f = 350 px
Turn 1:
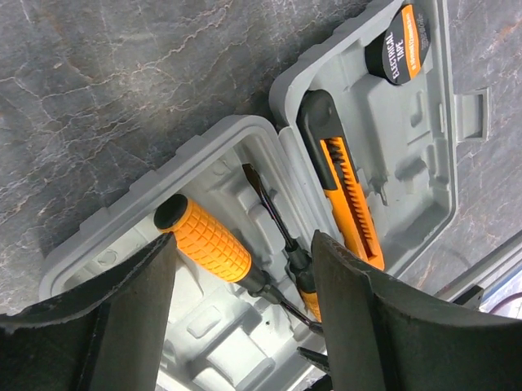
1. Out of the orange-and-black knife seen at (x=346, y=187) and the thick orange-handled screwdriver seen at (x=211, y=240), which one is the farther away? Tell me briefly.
Probably the orange-and-black knife.
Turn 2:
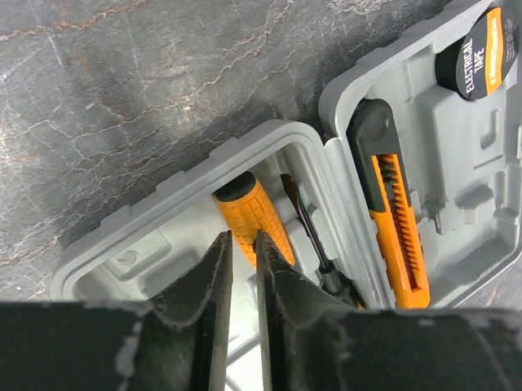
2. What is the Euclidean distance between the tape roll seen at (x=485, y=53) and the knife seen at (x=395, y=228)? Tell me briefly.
It's about 3.8 inches.
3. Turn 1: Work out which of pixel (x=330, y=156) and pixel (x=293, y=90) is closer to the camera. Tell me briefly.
Pretty sure it's pixel (x=293, y=90).
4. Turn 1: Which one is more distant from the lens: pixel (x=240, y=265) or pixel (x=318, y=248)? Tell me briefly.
Pixel (x=240, y=265).
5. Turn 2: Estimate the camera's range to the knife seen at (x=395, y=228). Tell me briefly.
Estimated at 7.6 inches.
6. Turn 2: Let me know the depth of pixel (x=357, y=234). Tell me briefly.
Depth: 7.1 inches.
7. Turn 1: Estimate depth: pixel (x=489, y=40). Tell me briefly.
Approximately 11.1 inches.
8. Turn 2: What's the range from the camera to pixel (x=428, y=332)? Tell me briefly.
Depth: 1.3 inches.
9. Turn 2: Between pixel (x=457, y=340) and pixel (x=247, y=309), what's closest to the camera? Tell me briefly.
Pixel (x=457, y=340) is closer.
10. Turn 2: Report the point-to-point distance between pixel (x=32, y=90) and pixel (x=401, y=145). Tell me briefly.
Around 6.7 inches, point to point.
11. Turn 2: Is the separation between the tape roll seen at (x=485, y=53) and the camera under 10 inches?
Yes
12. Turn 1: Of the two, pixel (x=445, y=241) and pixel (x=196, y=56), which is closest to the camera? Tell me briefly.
Pixel (x=196, y=56) is in front.
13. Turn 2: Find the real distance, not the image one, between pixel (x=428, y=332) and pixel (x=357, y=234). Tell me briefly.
Just about 6.0 inches.
